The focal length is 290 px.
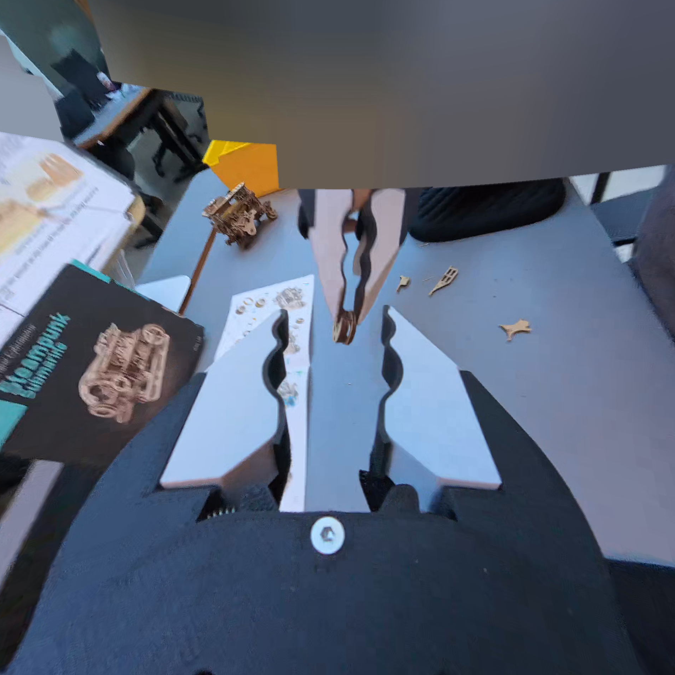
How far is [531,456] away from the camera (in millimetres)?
67

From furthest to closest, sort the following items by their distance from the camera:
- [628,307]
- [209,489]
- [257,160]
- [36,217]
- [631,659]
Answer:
1. [257,160]
2. [36,217]
3. [628,307]
4. [209,489]
5. [631,659]

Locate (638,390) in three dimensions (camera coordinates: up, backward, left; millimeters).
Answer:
(-42, -229, -241)

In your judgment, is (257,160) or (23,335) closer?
(23,335)

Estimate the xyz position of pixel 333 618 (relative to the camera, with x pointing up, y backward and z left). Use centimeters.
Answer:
(-4.1, -4.2, 0.1)

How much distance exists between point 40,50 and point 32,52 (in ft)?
0.435

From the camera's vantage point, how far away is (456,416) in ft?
0.253

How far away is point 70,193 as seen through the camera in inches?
14.88

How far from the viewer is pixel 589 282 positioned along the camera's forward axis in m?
0.285

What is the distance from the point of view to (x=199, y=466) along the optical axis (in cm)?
6.6

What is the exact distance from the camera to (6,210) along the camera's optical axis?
1.067 ft

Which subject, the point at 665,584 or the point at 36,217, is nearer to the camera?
the point at 665,584

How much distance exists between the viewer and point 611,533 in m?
0.195

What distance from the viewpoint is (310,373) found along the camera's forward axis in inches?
13.38

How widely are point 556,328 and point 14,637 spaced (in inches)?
24.60

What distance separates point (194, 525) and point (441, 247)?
388 millimetres

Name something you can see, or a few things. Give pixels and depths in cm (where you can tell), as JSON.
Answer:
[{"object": "yellow bin", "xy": [247, 167], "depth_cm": 54.4}, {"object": "grey table", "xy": [564, 407], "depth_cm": 24.0}, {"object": "printed parts sheet", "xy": [269, 309]}, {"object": "black model box", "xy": [95, 368], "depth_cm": 30.7}, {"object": "partly built wooden model", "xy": [237, 215], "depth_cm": 49.1}]

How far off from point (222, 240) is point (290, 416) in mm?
419
